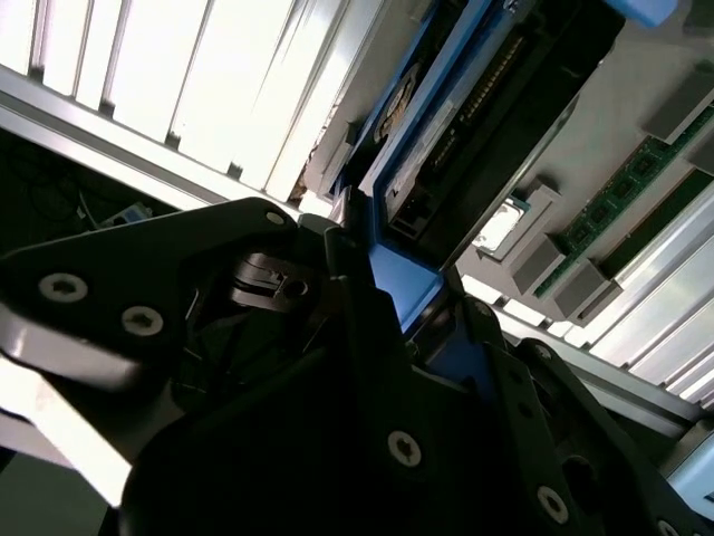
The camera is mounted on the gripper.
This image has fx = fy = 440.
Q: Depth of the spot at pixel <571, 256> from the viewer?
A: Roughly 25.6 cm
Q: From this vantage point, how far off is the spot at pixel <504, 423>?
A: Roughly 8.1 cm
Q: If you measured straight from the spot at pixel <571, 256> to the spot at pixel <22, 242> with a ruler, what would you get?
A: Roughly 148.4 cm
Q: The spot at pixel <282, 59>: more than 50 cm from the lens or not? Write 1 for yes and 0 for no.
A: 0
